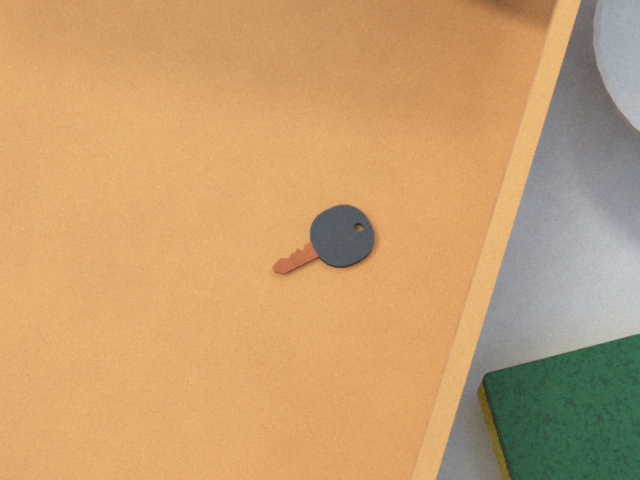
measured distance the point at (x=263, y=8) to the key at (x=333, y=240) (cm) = 12
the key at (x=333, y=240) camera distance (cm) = 69
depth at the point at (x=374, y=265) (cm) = 69
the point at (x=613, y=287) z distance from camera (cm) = 69
